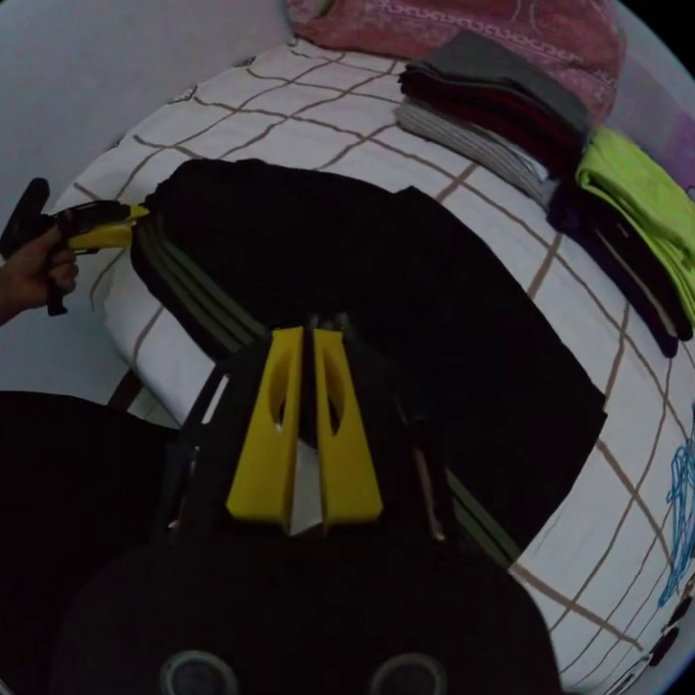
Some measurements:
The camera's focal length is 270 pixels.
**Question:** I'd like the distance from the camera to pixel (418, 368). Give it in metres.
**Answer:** approximately 0.259 metres

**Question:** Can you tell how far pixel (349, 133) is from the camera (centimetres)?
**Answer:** approximately 40.9 centimetres

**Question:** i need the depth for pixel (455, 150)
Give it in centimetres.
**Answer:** approximately 38.9 centimetres

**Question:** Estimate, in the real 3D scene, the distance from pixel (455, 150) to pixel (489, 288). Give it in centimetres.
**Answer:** approximately 29.9 centimetres

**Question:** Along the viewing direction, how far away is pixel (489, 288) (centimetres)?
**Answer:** approximately 28.5 centimetres

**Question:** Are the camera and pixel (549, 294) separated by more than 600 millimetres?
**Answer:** no

